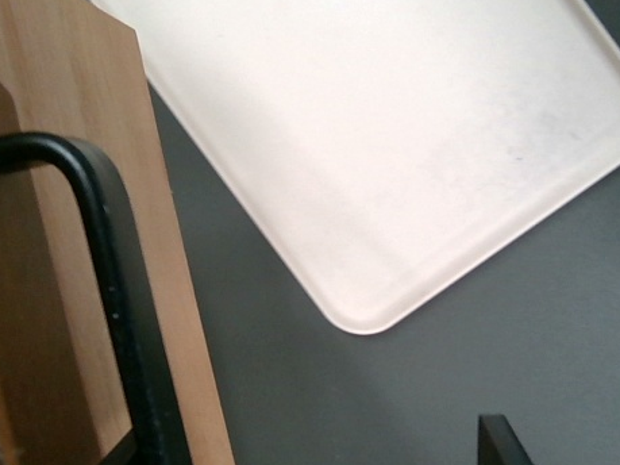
(1) Is the distance from the camera to the handle near (137, 327) smaller than the distance from the camera to the spot at (500, 366)? (yes/no)
Solution: yes
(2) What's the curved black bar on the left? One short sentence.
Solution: It looks like a black handle.
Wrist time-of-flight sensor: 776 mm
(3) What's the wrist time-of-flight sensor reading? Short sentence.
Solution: The wrist time-of-flight sensor reads 776 mm.
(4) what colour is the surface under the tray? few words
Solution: Dark grey
(5) Please estimate how far the spot at (265, 229) lies from the spot at (463, 266).
Solution: around 15.0 cm
(6) How far into the scene is the spot at (265, 229), counting from the camera?
Solution: around 39.8 cm
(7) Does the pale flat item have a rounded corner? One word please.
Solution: Yes
